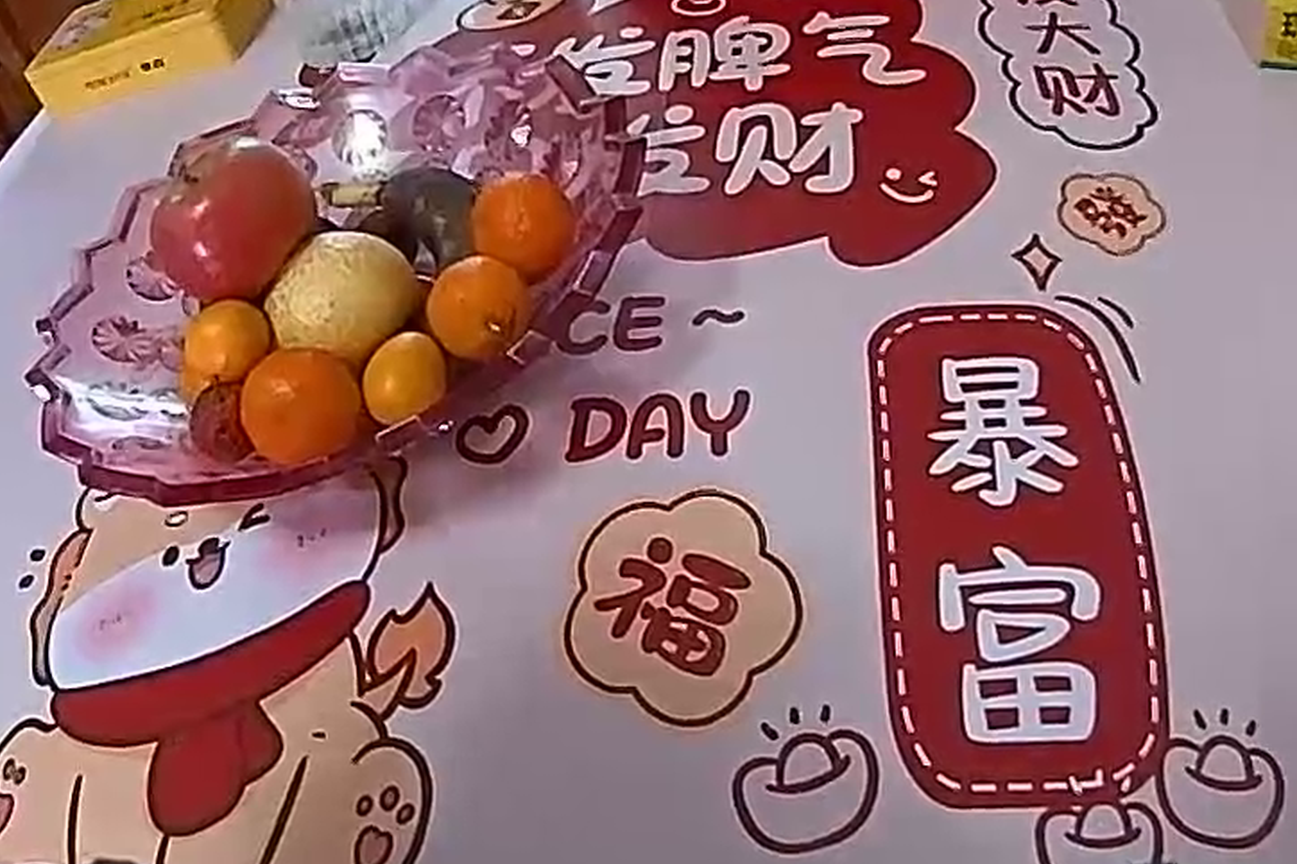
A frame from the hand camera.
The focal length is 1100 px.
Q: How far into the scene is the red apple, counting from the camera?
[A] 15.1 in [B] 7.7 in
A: A
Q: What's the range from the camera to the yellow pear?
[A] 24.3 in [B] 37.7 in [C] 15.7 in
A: C
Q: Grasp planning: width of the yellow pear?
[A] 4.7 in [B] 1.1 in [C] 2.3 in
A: C
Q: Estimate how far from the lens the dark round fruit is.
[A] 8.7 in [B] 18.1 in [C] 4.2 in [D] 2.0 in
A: B
